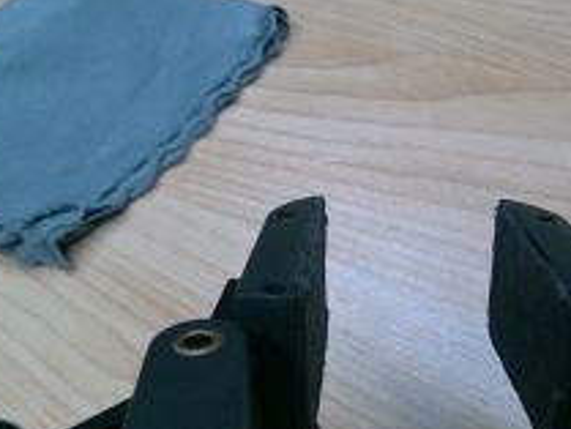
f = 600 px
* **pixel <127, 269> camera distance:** 7 inches.
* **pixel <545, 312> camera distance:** 3 inches.
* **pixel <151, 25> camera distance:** 9 inches.
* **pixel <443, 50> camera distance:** 8 inches.
